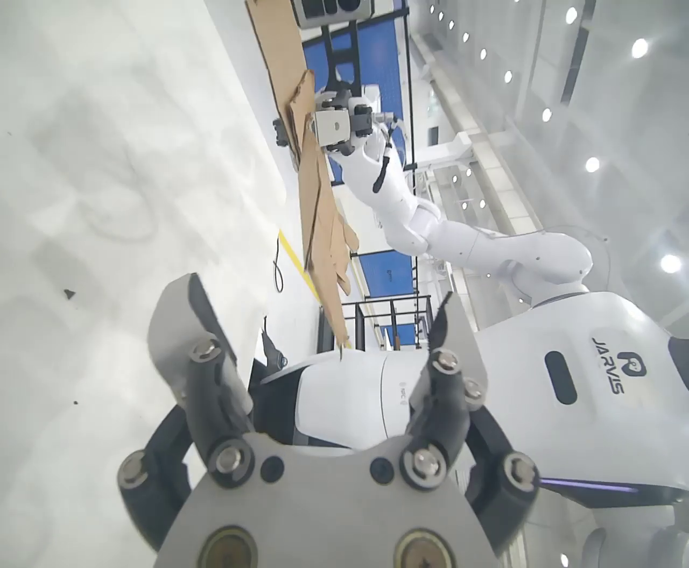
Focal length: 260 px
Q: Please report the distance between the lens and the spot at pixel (335, 441). (Unit: cm) Format: JSON
A: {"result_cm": 48}
Q: Next: depth of the spot at pixel (294, 349) minus depth of the spot at pixel (484, 491). (Unit: cm) Format: JSON
A: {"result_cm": 193}
Q: Depth order question: does the spot at pixel (417, 353) come after the spot at pixel (494, 26) going away from the camera? Format: JSON
A: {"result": false}
